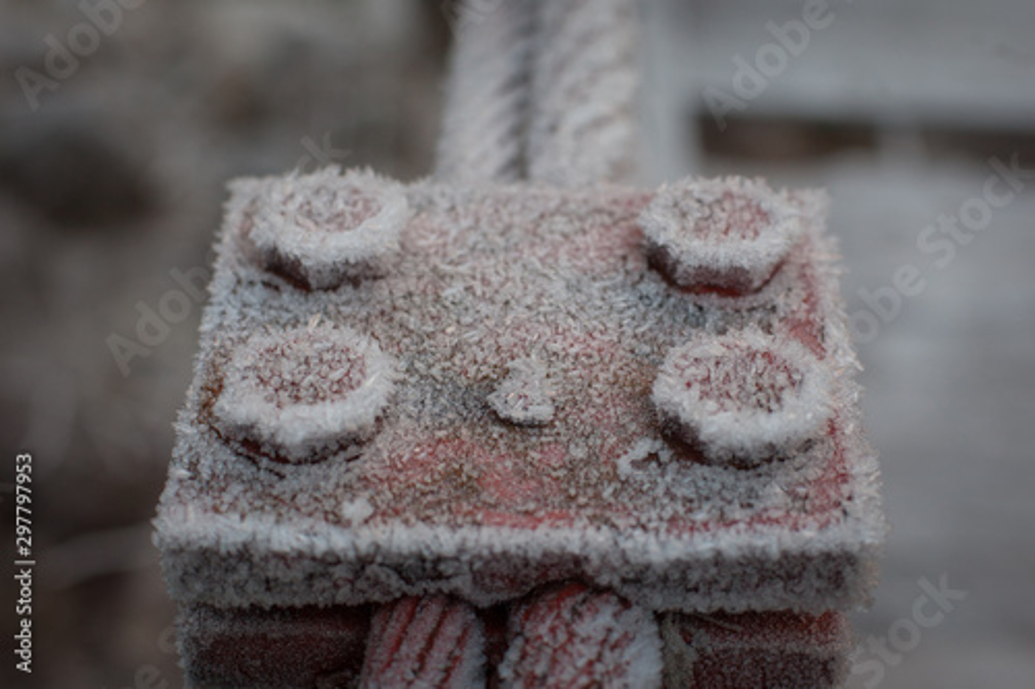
> How much distance separates the camera from the frost-covered bolt seen at column 303, row 392 (centimeters)?
22.5
> Please tell me the depth of the spot at column 441, row 414 as seen from the camera. [centimeters]
23.3
> Not the pixel distance, the real one: how far is the spot at column 506, row 346 from the frost-covered bolt seen at column 303, row 392 (centimeters)?
3.2
> What's the distance to the spot at column 292, row 547 from the camera position (centimeters)?
21.6
> I want to know how far the spot at column 506, row 346 is from the camera. [centimeters]
24.3
